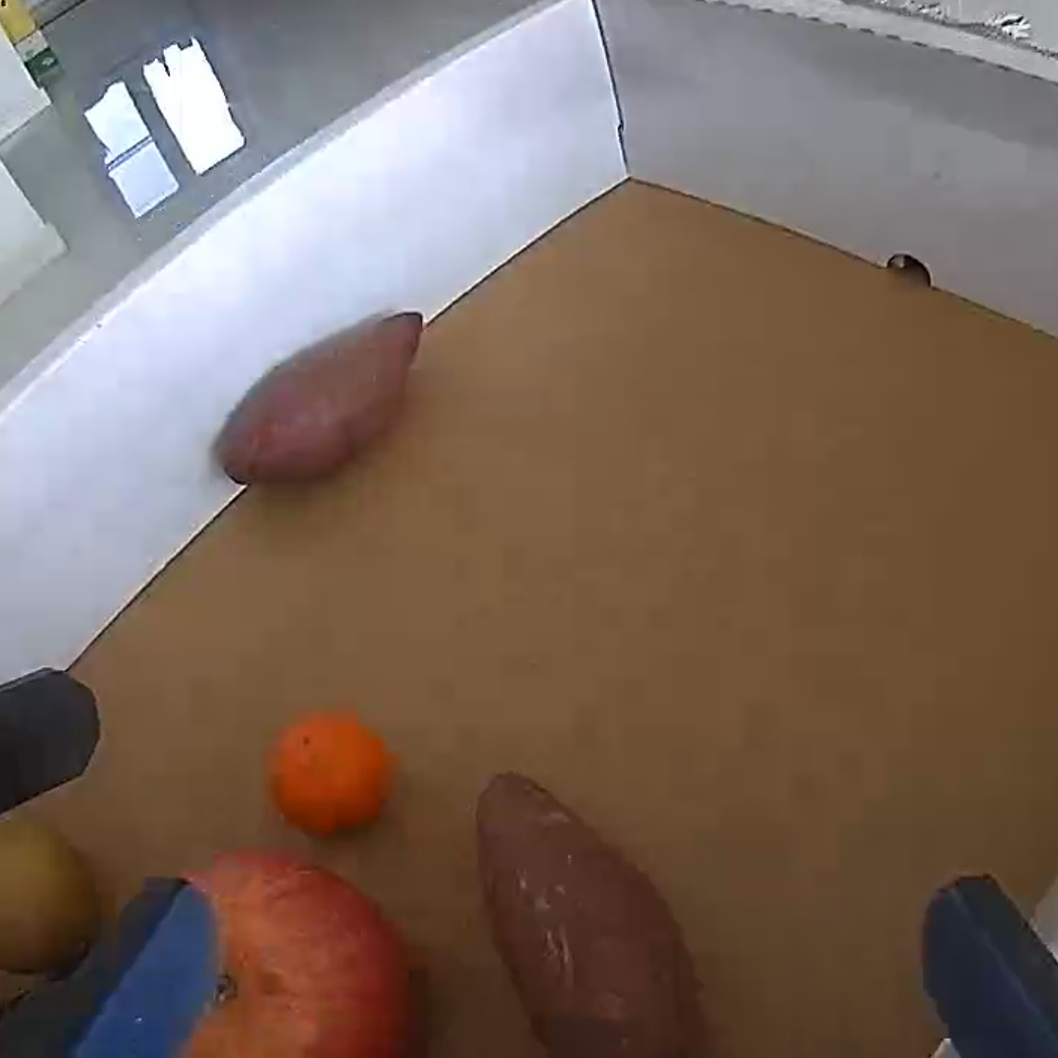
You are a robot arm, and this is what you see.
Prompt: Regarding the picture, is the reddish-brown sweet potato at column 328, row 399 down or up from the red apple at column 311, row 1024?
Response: up

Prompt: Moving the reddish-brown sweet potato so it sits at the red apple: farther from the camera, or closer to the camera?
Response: closer

